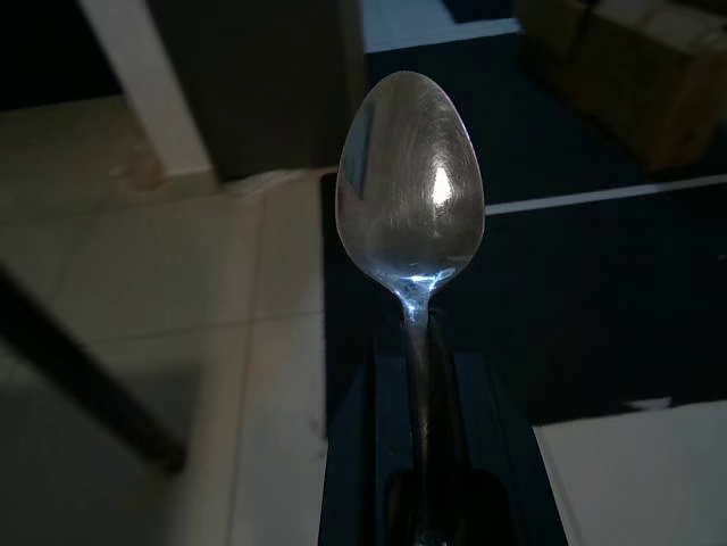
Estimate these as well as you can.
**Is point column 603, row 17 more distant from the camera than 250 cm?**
nope

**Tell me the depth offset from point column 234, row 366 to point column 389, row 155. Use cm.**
-82.3

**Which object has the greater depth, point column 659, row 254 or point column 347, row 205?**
point column 659, row 254

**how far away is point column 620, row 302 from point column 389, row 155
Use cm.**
98.2

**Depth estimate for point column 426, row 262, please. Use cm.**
12.3

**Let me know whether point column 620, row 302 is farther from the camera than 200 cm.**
nope

